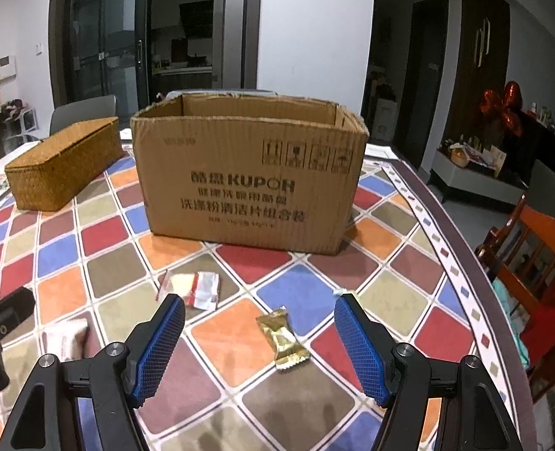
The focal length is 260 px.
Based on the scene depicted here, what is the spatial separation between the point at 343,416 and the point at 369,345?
0.131 meters

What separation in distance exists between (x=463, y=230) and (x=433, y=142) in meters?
1.017

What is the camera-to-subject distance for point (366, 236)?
1.104 feet

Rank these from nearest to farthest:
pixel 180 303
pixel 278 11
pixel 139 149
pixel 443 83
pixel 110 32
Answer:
pixel 180 303, pixel 139 149, pixel 278 11, pixel 110 32, pixel 443 83

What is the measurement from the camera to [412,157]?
106.05 inches

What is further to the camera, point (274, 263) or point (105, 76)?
point (105, 76)

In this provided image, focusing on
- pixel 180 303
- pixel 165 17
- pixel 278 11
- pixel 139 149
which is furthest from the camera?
pixel 165 17

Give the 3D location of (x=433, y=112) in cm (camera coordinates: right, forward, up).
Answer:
(164.3, 215.9, 116.9)

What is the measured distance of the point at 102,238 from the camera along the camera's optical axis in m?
0.286

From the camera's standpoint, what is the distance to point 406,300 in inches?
9.93

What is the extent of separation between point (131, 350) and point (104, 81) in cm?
196.2

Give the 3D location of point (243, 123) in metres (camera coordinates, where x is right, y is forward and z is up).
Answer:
(-0.028, 0.209, 0.087)

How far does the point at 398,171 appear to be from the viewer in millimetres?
541

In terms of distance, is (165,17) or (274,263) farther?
(165,17)

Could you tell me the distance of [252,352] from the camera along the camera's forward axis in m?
0.198

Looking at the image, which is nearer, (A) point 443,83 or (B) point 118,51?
(B) point 118,51

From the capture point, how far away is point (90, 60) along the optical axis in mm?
1181

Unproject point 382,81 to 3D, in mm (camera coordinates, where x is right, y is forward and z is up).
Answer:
(1516, 3029, 2012)

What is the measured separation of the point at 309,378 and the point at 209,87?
3508 mm

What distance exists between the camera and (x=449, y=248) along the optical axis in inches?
12.97

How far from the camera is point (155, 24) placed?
2.497 metres

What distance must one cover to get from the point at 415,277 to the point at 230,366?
233mm

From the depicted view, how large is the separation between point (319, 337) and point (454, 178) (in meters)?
2.263
